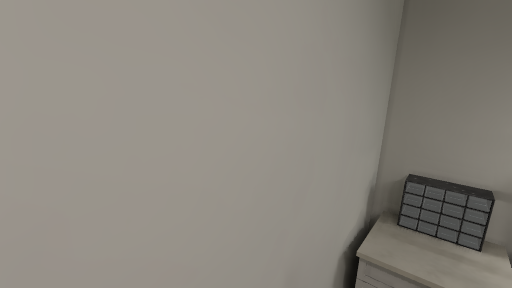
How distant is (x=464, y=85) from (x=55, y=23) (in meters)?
1.804

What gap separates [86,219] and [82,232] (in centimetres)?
1.7

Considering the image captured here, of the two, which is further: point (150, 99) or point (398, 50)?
point (398, 50)

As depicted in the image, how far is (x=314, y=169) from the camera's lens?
0.902 m

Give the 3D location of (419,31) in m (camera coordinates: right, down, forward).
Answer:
(0.969, -0.667, 1.512)

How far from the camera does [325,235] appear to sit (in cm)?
112.2

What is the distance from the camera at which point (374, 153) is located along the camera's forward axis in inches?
63.26

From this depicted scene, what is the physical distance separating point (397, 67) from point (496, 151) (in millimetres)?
702

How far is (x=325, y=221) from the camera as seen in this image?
1090 mm

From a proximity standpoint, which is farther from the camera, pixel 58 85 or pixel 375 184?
pixel 375 184

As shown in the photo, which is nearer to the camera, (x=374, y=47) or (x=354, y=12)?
(x=354, y=12)

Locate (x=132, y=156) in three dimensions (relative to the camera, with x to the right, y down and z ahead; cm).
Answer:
(-17.9, 1.8, 37.1)

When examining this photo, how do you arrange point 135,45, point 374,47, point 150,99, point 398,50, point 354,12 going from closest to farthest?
1. point 135,45
2. point 150,99
3. point 354,12
4. point 374,47
5. point 398,50

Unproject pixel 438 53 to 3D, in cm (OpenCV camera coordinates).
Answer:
(105.3, -52.2, 147.2)

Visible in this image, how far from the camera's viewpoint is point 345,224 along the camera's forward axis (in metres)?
1.352

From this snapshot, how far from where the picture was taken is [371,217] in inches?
72.57

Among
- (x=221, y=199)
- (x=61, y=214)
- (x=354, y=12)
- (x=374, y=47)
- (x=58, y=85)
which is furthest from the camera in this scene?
(x=374, y=47)

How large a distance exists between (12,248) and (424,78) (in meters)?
1.858

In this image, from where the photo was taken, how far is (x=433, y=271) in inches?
46.73

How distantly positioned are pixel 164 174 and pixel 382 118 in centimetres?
154.4

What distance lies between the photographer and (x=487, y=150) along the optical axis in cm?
140.2

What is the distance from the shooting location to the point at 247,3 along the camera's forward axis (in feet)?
1.645

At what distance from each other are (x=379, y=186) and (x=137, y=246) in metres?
1.735
